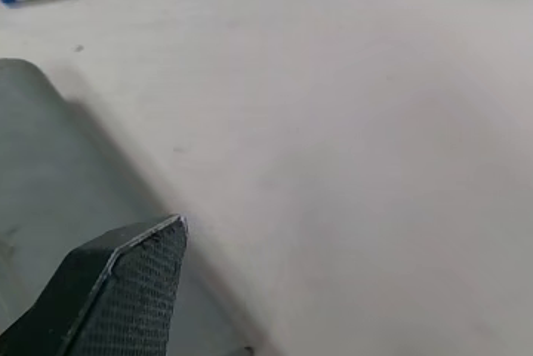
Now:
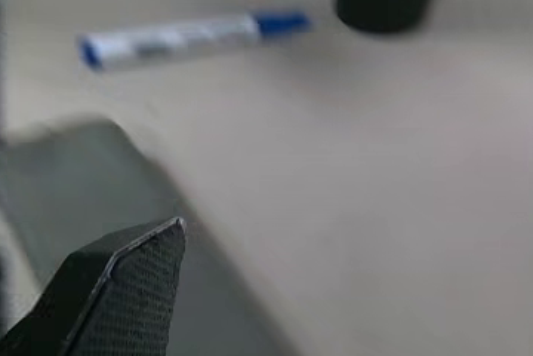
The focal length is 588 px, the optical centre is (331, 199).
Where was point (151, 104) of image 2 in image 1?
[75, 40]
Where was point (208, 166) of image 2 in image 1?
[139, 108]
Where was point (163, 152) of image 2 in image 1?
[89, 93]
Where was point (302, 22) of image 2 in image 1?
out of view
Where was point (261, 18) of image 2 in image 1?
out of view
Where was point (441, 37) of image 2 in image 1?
out of view
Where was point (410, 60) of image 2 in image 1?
out of view
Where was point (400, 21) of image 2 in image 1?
out of view
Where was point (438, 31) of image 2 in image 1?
out of view
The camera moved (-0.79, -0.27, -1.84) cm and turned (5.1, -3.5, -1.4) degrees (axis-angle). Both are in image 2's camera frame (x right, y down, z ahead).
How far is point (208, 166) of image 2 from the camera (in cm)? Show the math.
In image 1: (139, 108)
Lens distortion: small
With the camera's turn undone = (139, 108) rotated by (-5.1, 3.5, 1.4) degrees = (181, 158)
Parallax in x = 181 - 208 = -27 px
Pixels from centre = 181 - 331 = -150 px
Depth = (focal length · move right - pixels from centre · move ahead) / parallax = (588 · (-0.79) - (-150) · (-1.84)) / (-27) = (-464.52 - 276) / (-27) = -740.52 / (-27) = 27.4 cm
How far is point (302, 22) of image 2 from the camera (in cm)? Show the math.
In image 1: out of view, so can't triangulate
Estimated depth ≈ 34.6 cm
